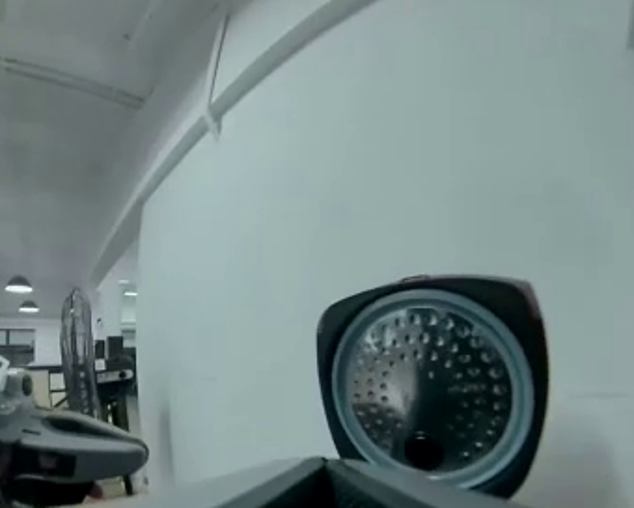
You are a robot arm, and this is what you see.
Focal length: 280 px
For this image, is the camera closer to the surface at (202, 266) or not, when compared with the lid at (433, 381)?
A: Yes
B: No
Answer: B
Work out how far the surface at (174, 187) is from the camera's viewpoint.
A: 93.5 cm
B: 141.8 cm
Answer: B
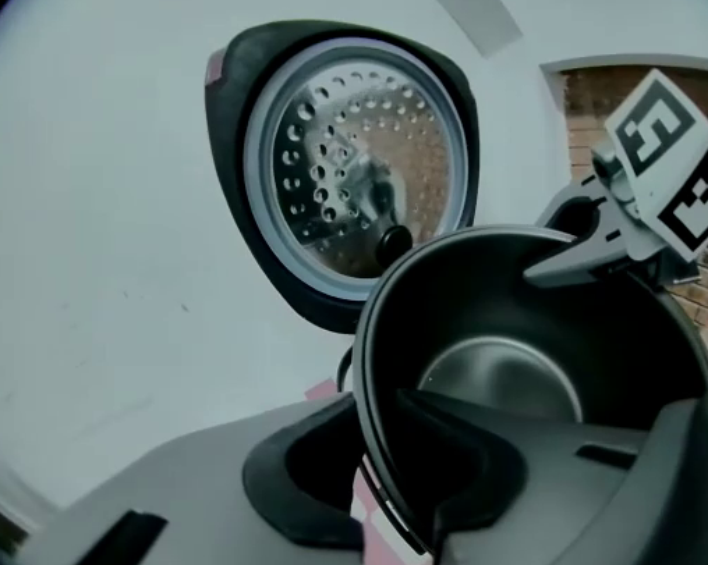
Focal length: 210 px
For this image, is the camera closer to the surface at (209, 386) or not, when compared with the surface at (508, 324)?
A: No
B: Yes
Answer: A
Work out how far the surface at (276, 386) is from the camera's viewpoint.
A: 56.5 cm
B: 86.6 cm
C: 132.8 cm
D: 36.8 cm
Answer: D
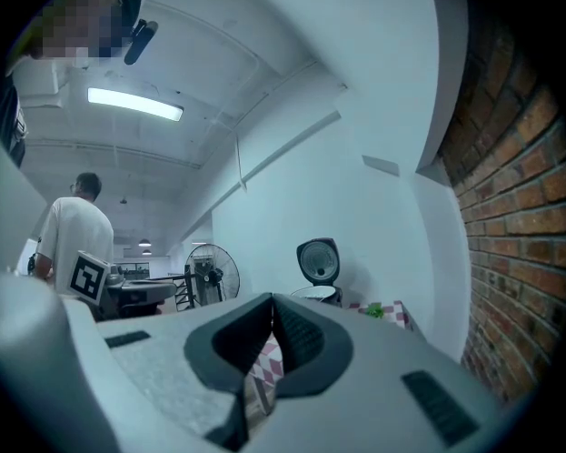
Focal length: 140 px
For this image, is the camera closer to the surface at (382, 258) or not, when compared with the small green plant at (374, 310)?
A: No
B: Yes
Answer: A
Work out how far the dark rice cooker at (317, 279) is from the camera's viewpoint.
A: 159.1 cm
B: 79.4 cm
C: 19.8 cm
D: 39.6 cm
Answer: B
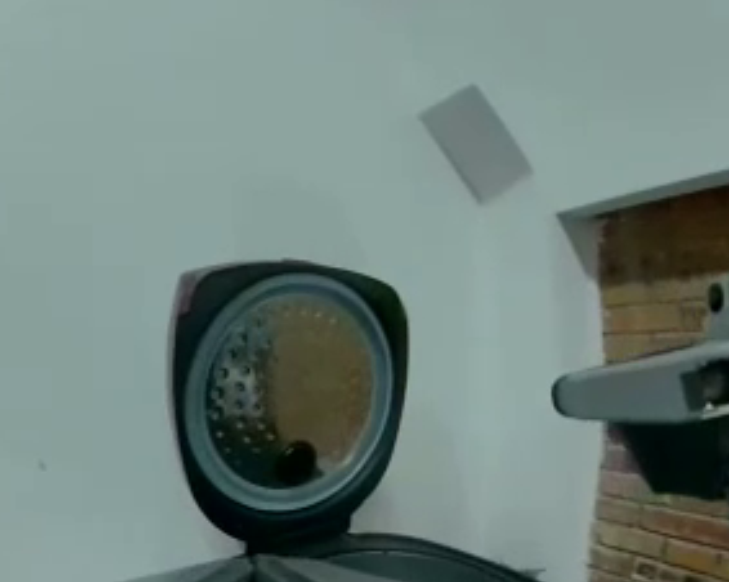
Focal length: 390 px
For this image, is the camera closer to the surface at (271, 88) or not, when compared with the surface at (9, 70)?
A: No
B: Yes
Answer: A
Work out how far the lid at (292, 403) is from the camera's viewpoint.
A: 91.2 cm
B: 35.6 cm
C: 57.0 cm
Answer: B
